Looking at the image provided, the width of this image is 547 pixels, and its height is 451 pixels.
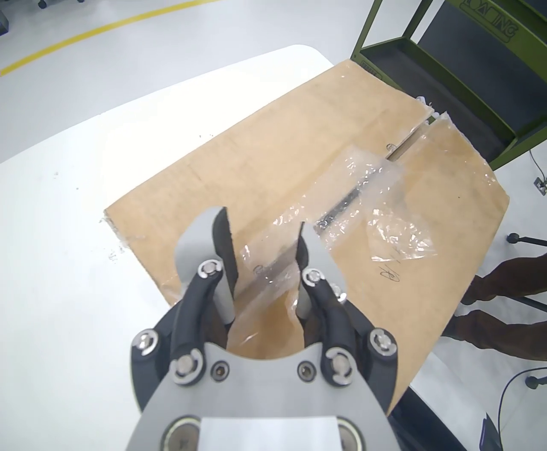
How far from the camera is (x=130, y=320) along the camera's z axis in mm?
271

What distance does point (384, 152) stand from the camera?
0.619ft

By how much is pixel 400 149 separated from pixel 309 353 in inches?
8.39

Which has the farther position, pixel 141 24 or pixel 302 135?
pixel 141 24

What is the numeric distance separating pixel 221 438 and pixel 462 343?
53.22 inches

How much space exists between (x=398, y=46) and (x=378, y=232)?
3.948 feet

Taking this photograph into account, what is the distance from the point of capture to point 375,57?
31.91 inches

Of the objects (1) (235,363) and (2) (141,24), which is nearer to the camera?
(1) (235,363)

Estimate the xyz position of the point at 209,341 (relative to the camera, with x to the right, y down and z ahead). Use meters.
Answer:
(-0.020, 0.041, 0.072)

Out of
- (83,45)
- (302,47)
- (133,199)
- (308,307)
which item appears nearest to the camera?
(308,307)

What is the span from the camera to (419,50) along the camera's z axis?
0.83 m

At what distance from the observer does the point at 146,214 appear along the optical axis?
155 mm

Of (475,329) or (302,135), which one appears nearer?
(302,135)

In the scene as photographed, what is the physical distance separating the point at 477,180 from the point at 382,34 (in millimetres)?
2345

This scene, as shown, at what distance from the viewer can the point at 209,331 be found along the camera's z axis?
0.246 feet

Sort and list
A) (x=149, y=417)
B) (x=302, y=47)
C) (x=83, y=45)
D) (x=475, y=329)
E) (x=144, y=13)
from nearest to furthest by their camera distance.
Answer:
(x=149, y=417) < (x=302, y=47) < (x=475, y=329) < (x=83, y=45) < (x=144, y=13)

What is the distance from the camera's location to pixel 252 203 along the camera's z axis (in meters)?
0.17

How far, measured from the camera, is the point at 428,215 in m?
0.18

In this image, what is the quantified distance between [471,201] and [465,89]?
41.06 inches

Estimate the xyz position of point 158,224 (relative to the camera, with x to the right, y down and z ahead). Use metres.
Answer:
(-0.081, -0.002, 0.153)

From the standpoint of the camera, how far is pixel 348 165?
0.18 metres

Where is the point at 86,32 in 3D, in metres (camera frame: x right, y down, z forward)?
(-1.324, -1.437, 1.312)

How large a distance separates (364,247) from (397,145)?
109 millimetres
